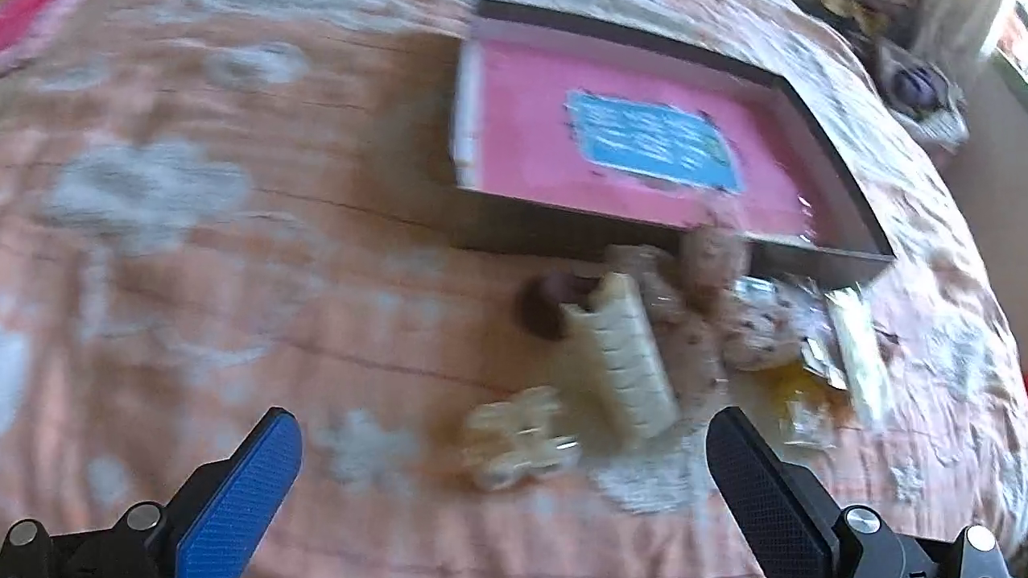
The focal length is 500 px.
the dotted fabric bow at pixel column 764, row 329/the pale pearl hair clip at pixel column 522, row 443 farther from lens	The dotted fabric bow
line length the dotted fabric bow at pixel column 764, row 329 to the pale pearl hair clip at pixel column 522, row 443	5.2 in
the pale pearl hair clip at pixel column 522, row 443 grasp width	1.7 in
